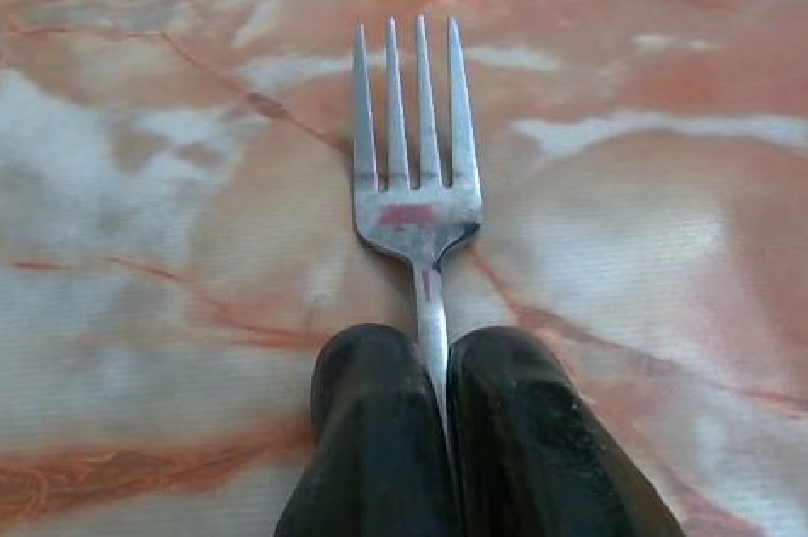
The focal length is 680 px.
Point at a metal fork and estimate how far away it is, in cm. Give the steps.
Position in the image: (407, 221)
Edge pixels: (354, 219), (482, 219)
Size in the image = 482 - 354 = 128 px
True size: about 2.3 cm
Distance from the camera = focal length * true size / size in the image = 680 * 2.3 / 128 = 12.2 cm
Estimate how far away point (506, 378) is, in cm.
9.0
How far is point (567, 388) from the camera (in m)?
0.090
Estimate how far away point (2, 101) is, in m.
0.161
